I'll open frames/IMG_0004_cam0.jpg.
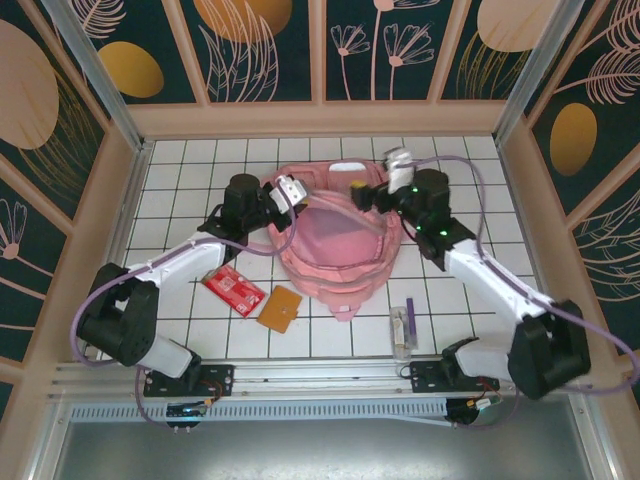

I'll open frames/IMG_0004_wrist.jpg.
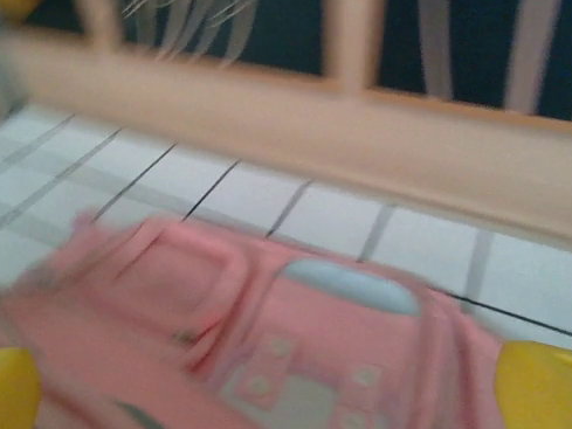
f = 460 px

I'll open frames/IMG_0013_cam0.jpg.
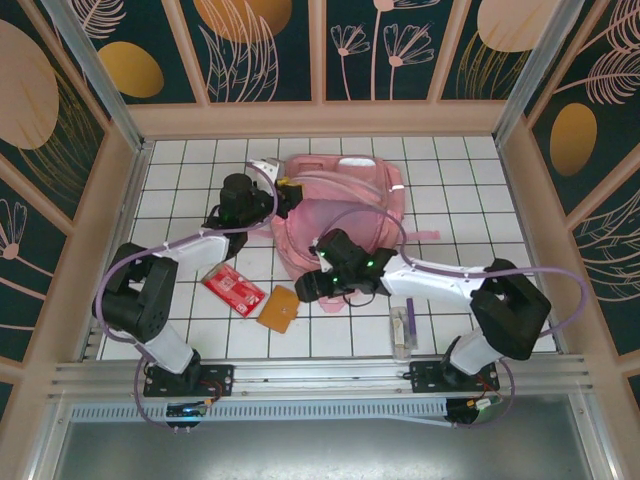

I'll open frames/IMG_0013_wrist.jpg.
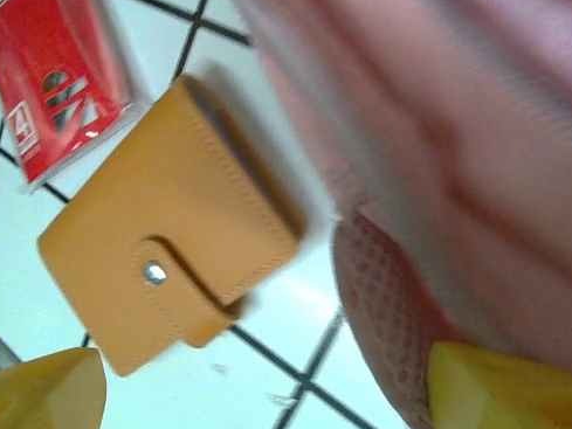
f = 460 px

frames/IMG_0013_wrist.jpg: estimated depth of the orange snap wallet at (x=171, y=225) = 16.9 centimeters
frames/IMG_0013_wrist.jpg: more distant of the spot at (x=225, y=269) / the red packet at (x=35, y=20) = the red packet at (x=35, y=20)
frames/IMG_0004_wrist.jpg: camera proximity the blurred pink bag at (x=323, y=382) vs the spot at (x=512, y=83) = the blurred pink bag at (x=323, y=382)
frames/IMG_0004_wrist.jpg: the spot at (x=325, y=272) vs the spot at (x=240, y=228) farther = the spot at (x=240, y=228)
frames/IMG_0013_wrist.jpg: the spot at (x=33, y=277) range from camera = 23.1 centimeters
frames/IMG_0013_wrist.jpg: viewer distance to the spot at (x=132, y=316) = 18.2 centimeters
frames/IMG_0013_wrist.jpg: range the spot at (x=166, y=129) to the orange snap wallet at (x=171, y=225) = 3.5 centimeters
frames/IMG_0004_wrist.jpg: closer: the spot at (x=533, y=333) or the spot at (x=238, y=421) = the spot at (x=238, y=421)
